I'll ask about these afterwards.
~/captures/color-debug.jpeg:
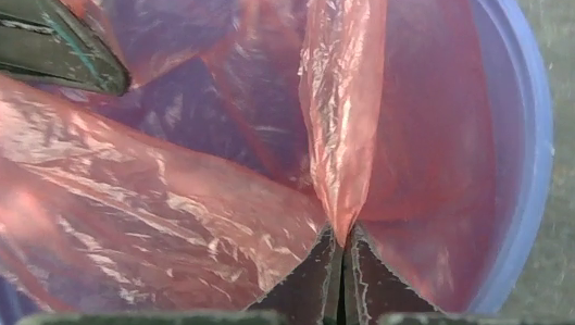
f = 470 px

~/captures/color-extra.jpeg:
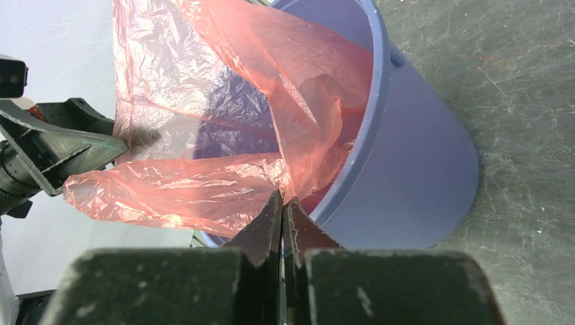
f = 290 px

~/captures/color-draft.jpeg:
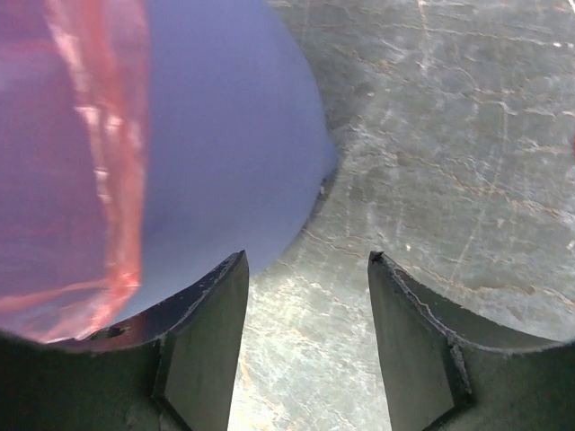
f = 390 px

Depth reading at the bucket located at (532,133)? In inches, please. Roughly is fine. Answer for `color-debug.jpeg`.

6

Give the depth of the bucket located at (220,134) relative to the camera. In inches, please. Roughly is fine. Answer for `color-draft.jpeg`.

6

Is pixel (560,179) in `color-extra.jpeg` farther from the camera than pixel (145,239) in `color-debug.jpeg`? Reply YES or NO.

YES.

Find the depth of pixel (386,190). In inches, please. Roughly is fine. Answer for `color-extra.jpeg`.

9

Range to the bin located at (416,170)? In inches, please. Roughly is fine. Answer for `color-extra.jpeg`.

9

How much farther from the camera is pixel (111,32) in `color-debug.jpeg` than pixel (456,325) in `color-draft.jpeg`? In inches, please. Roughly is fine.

6

